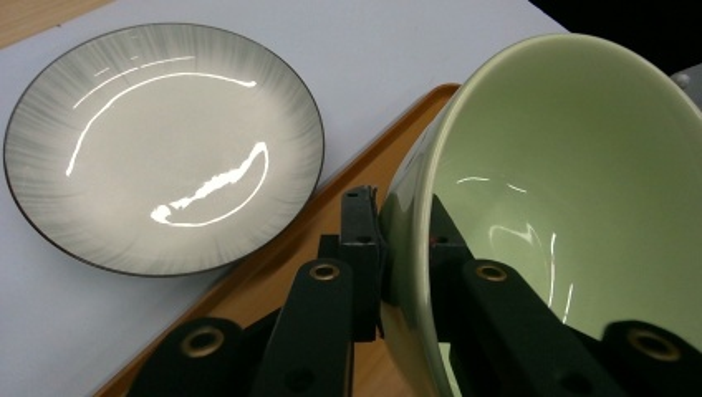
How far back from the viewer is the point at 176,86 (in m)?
0.258

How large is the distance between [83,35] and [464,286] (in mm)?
332

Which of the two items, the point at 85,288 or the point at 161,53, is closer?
the point at 85,288

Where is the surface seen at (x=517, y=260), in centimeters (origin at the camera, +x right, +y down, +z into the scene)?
(7.5, 2.8, 16.2)

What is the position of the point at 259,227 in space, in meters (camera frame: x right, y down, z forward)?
(-0.058, 0.018, 0.227)

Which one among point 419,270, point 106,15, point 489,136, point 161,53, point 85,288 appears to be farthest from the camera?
point 106,15

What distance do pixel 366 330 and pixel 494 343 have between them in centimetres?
2.9

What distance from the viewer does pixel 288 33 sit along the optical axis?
1.026 ft

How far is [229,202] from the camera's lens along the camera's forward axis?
0.237 metres

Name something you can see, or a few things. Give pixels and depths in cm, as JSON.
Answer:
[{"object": "plate", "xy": [161, 144], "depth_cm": 24.1}, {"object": "green bowl", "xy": [578, 205], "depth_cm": 16.1}]

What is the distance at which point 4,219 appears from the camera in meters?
0.210

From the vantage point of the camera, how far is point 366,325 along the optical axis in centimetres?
7.8

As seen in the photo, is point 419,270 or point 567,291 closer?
point 419,270

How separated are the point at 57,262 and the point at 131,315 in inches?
2.13

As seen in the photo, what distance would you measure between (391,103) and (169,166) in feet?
0.588

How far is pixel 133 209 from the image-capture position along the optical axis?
22.1 cm

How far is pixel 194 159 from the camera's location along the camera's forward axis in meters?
0.243

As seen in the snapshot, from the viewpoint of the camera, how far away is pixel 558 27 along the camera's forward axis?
1.340 ft
